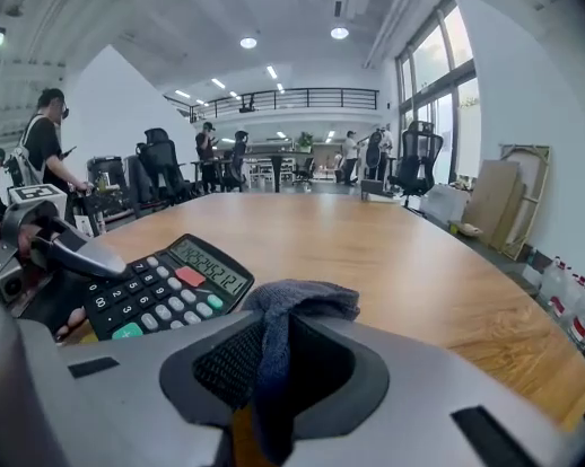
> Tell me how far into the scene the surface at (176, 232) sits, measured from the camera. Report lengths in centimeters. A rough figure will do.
about 38 centimeters
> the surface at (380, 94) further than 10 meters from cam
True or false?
false
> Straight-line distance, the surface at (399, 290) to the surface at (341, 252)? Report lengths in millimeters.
about 123 millimeters
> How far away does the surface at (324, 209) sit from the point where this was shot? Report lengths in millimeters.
about 604 millimeters
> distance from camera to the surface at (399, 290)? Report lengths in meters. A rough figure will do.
about 0.21 meters
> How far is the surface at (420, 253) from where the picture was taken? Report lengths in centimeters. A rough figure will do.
about 31 centimeters
